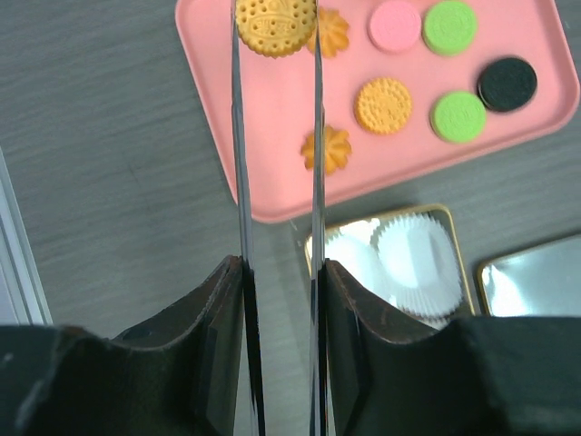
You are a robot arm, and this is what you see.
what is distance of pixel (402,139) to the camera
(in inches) 12.3 in
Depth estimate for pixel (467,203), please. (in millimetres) 315 mm
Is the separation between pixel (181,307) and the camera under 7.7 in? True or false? true
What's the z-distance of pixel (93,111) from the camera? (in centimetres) 32.3 cm
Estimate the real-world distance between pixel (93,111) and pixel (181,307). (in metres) 0.304 m
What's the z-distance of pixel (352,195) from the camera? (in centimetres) 30.3 cm
